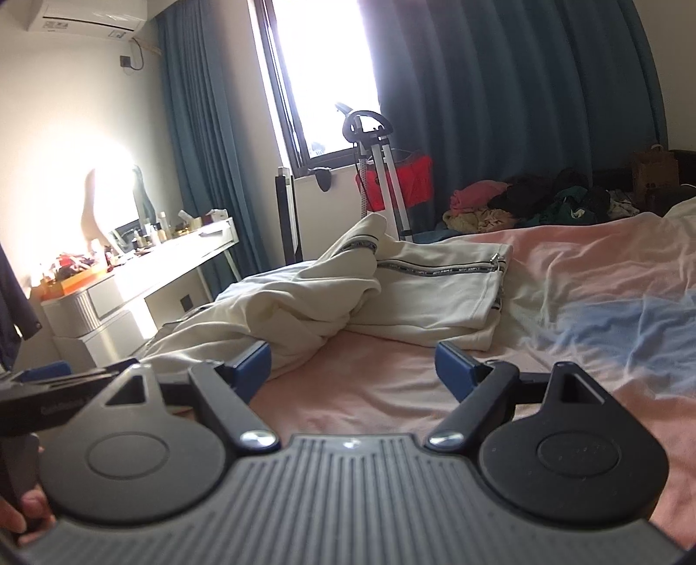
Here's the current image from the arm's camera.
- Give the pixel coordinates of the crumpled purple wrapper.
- not found
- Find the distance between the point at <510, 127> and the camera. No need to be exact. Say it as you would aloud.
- one hundred forty centimetres
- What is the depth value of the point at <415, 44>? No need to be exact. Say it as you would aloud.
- one hundred thirty-nine centimetres
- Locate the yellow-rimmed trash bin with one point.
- not visible
